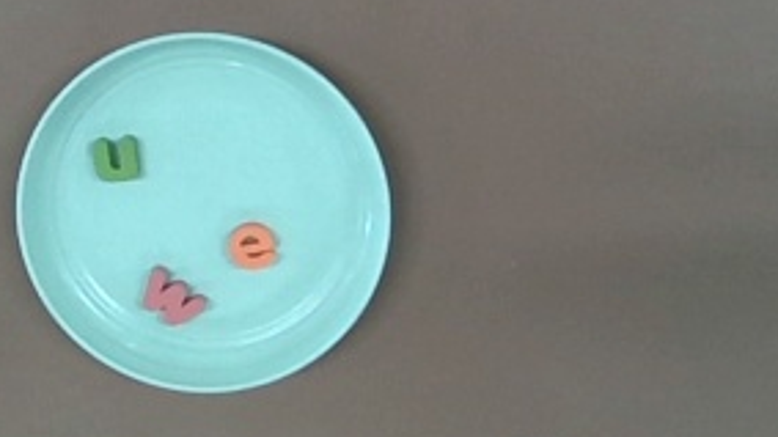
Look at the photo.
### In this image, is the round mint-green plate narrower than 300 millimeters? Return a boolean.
true

